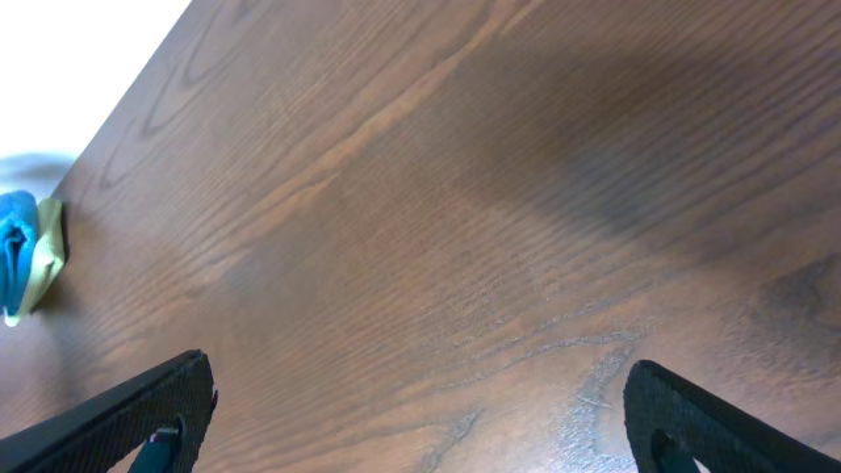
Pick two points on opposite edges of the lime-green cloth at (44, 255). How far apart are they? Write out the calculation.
True size ≈ 16.3 cm
Edge pixels: (27, 313), (60, 203)
Size in the image = √((60 − 27)² + (313 − 203)²) = 115 px
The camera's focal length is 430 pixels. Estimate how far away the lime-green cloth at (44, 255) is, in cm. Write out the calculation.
Distance from the camera = focal length × true size / size in the image = 430 × 16.3 / 115 = 60.9 cm
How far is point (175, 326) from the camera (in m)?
0.396
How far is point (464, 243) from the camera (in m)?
0.240
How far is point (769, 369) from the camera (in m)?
0.159
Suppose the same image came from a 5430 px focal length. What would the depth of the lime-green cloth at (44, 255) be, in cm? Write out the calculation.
Distance from the camera = focal length × true size / size in the image = 5430 × 16.3 / 115 = 769.6 cm
